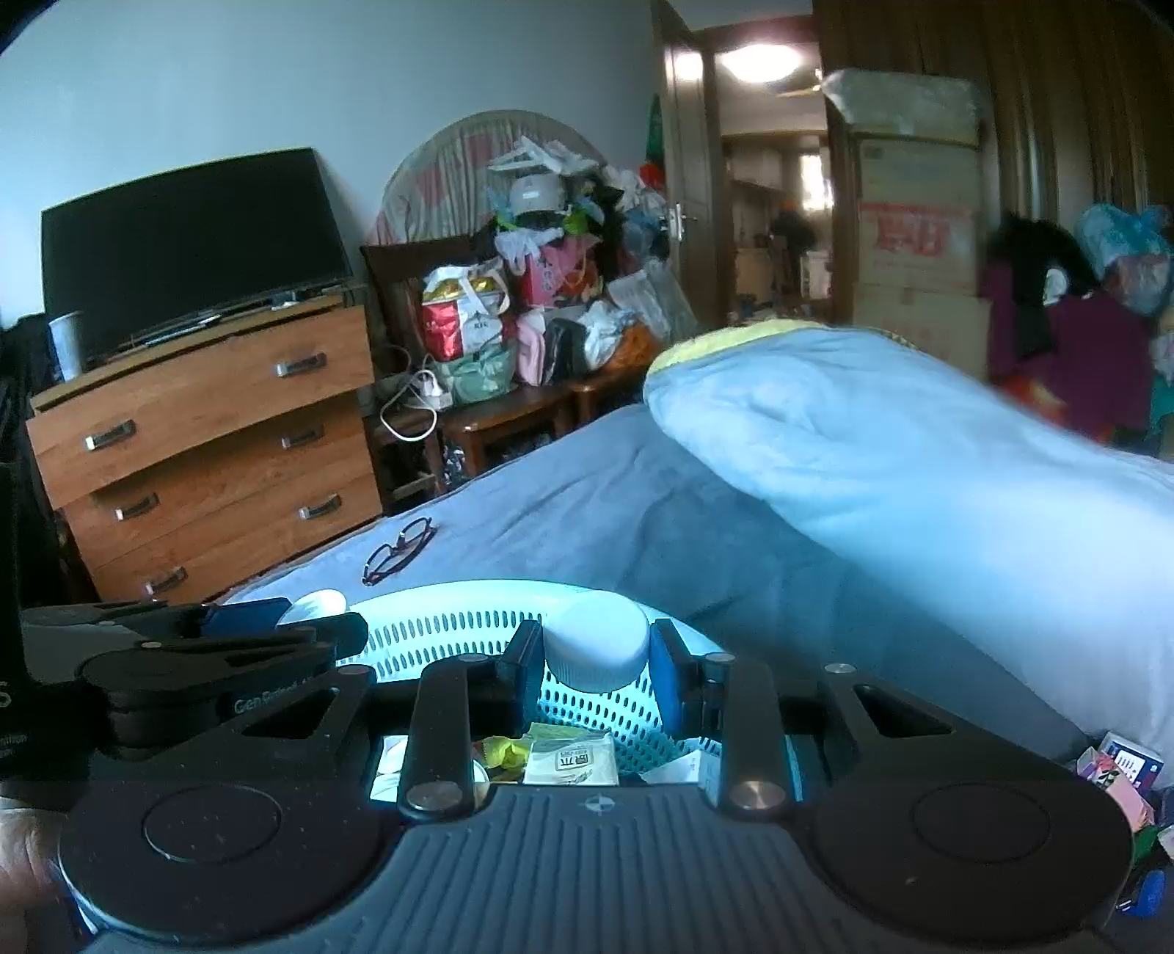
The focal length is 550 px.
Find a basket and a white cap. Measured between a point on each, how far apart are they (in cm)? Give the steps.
Basket: at (456, 624), depth ≈ 39.0 cm
White cap: at (596, 654), depth ≈ 12.7 cm
Gap across the image ≈ 11.9 cm
Depth gap = 39.0 - 12.7 = 26.3 cm
Total distance = √(gap across the image² + depth gap²) = √(11.9² + 26.3²) = 28.9 cm
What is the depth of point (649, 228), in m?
2.001
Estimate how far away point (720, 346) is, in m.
1.006
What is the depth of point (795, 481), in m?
0.692
